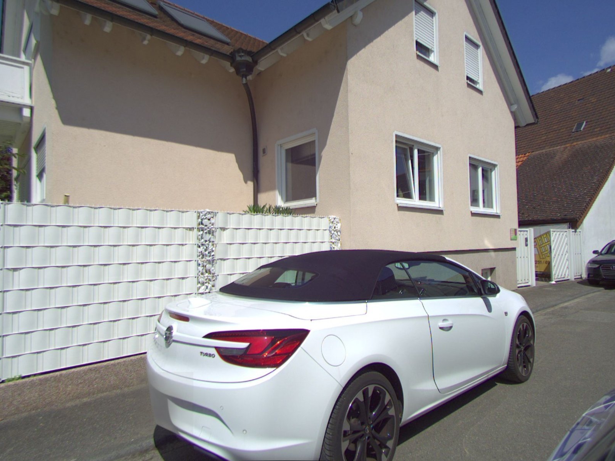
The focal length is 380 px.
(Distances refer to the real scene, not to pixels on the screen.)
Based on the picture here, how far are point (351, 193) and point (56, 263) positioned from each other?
4.45 meters

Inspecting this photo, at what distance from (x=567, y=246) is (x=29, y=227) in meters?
15.7

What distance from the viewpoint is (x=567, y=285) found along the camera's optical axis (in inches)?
476

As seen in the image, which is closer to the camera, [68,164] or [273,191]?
[68,164]

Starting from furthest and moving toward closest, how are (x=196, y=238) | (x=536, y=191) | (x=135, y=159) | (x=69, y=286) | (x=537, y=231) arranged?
1. (x=536, y=191)
2. (x=537, y=231)
3. (x=135, y=159)
4. (x=196, y=238)
5. (x=69, y=286)

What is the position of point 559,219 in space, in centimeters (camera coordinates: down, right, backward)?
(-40, 935, -1471)

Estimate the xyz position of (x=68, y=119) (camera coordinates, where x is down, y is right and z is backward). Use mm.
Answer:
(-1765, -3937, -6082)

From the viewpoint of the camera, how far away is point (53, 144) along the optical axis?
5928 mm

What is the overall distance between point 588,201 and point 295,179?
11956 millimetres

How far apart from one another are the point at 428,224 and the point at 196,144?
5.09 meters

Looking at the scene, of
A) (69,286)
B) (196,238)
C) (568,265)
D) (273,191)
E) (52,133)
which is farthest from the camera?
(568,265)

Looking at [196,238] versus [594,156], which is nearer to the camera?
[196,238]

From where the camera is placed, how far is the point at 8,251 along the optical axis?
3511 mm

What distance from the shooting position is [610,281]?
44.4ft

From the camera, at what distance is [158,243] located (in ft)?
14.7

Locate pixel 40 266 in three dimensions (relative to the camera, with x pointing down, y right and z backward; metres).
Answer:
(0.34, -2.66, -3.67)

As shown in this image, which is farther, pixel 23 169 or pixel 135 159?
pixel 135 159

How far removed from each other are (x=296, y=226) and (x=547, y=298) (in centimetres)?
740

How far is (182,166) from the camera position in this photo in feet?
24.4

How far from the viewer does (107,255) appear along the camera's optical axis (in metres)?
4.09

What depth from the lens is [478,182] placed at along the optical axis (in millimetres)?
10235

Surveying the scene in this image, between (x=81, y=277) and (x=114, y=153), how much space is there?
3.35 m

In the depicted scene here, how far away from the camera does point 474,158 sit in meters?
10.0
